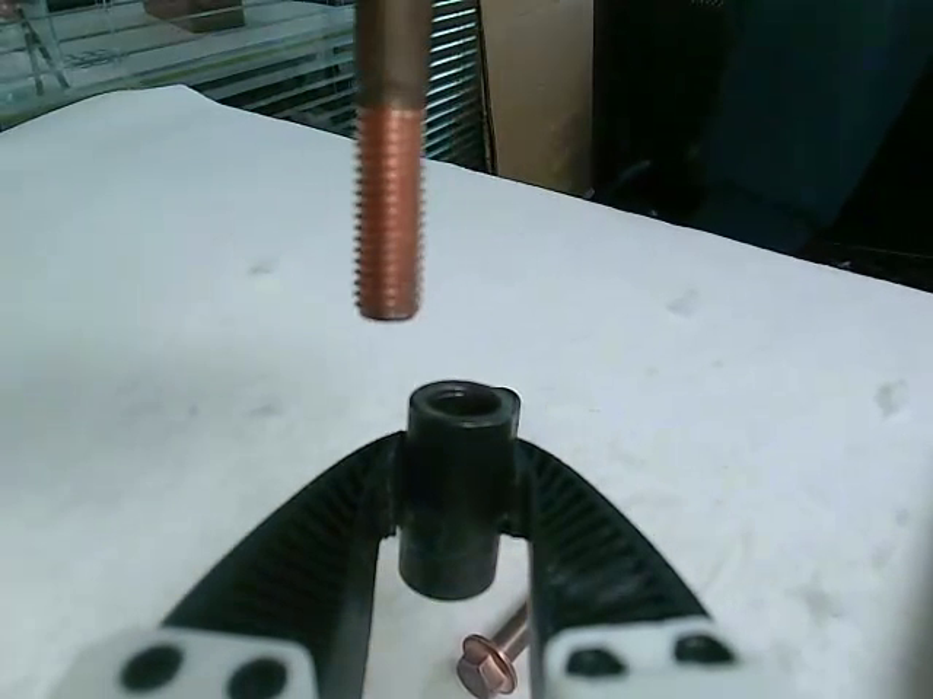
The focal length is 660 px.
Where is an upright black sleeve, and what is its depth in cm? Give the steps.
Position in the image: (457, 488)
Endpoints: (447, 601), (469, 382)
Size in the image = √((469 − 447)² + (601 − 382)²) = 220 px
Real size ≈ 4.2 cm
Distance = focal length × real size / size in the image = 660 × 4.2 / 220 = 12.6 cm
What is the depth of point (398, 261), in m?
0.086
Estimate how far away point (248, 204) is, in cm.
48.0
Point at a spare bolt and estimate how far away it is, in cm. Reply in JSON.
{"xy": [490, 661], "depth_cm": 19.9}
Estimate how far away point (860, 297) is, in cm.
40.0
